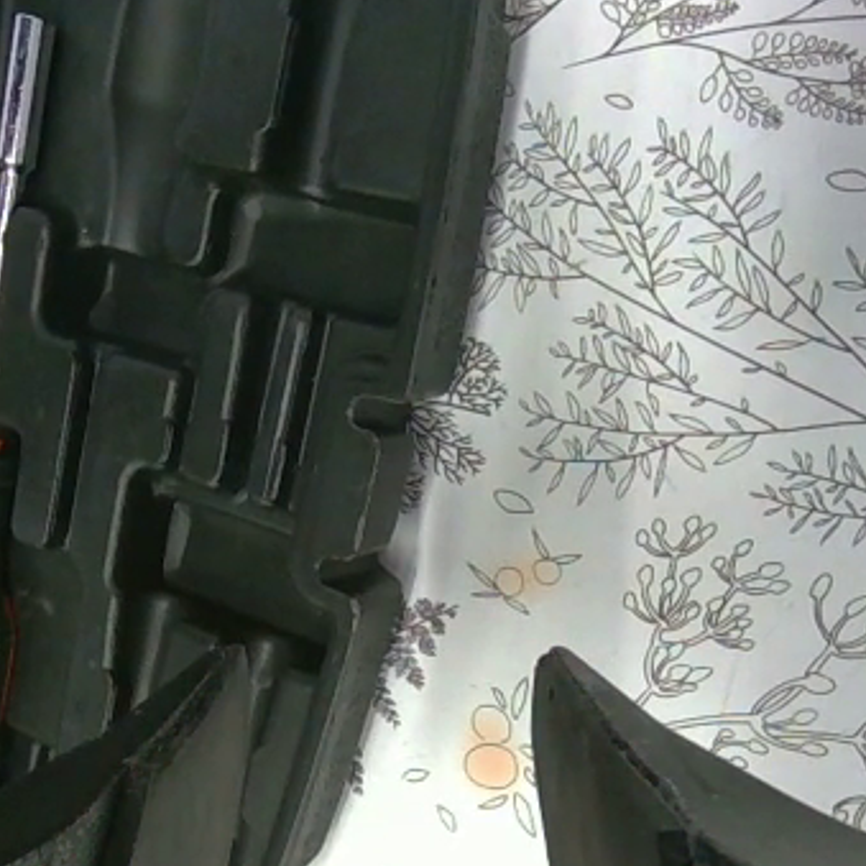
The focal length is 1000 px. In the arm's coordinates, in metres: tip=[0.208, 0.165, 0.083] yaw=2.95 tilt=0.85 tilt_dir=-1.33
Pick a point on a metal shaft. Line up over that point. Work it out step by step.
Metal shaft: at (29, 44)
Going straight down, the gripper lands at: (546, 595)
Gap right in the image ~ -0.116 m
Gap up in the image ~ 0.125 m
Image right, in the arm's axes = (cos(yaw), sin(yaw)) = (cos(2.95), sin(2.95)) = (-0.982, 0.190)
Image up, in the arm's axes = (-sin(yaw), cos(yaw)) = (-0.190, -0.982)
Move = gap right * image right + gap up * image up = -0.116 * (-0.982, 0.190) + 0.125 * (-0.190, -0.982) = (0.090, -0.145) m
Target = tip + move = (0.208, 0.165) + (0.090, -0.145) = (0.298, 0.020) m
Distance to move = sqrt(0.090**2 + (-0.145)**2) = 0.171 m
Lined up already (within 0.02 m)? 0.171 >= 0.02, so no
